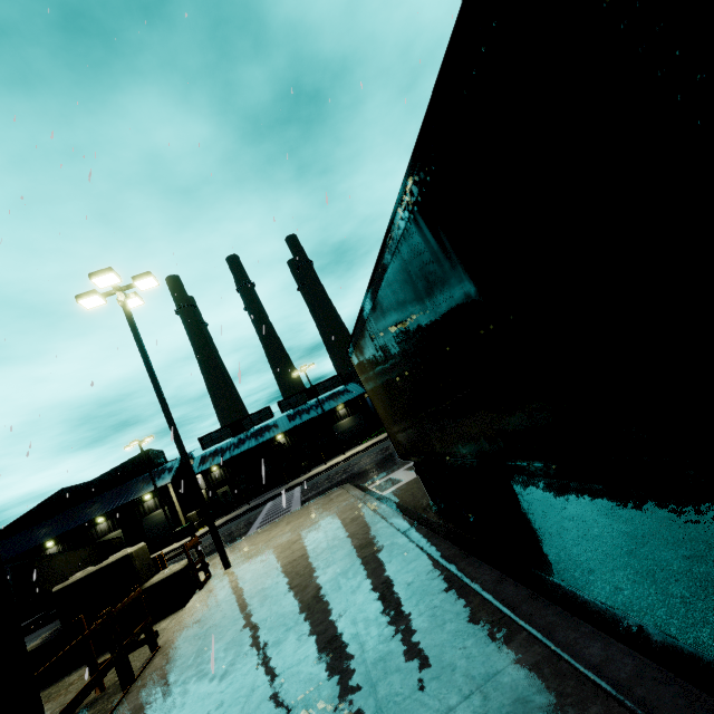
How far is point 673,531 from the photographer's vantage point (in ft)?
11.5

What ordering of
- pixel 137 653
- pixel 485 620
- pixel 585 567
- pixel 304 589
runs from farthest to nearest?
1. pixel 137 653
2. pixel 304 589
3. pixel 585 567
4. pixel 485 620

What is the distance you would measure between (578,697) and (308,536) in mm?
8412

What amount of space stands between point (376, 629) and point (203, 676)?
2772mm

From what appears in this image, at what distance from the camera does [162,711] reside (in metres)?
4.42

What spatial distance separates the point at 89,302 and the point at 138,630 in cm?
1017

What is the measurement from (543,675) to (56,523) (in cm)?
4865

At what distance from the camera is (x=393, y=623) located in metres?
3.83

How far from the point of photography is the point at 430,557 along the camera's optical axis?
490 cm

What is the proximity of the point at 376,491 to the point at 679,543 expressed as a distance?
9.79m

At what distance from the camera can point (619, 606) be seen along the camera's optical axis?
297 centimetres

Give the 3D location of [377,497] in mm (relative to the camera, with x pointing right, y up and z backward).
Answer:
(640, -4345, -11078)

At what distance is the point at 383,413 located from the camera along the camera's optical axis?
791 centimetres

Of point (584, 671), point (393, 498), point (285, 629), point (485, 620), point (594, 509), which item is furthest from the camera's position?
point (393, 498)

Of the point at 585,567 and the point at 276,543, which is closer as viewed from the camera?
the point at 585,567

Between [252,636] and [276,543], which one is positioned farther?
[276,543]

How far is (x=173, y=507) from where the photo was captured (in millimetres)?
40469

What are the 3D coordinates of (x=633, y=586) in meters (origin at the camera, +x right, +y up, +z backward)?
(2.40, -2.00, -3.11)

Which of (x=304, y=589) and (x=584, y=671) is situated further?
(x=304, y=589)

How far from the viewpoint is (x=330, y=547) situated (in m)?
7.63

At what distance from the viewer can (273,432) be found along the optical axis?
45.4 m

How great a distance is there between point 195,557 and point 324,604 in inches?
681

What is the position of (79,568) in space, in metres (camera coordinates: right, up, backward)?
(-24.01, -18.31, -30.92)
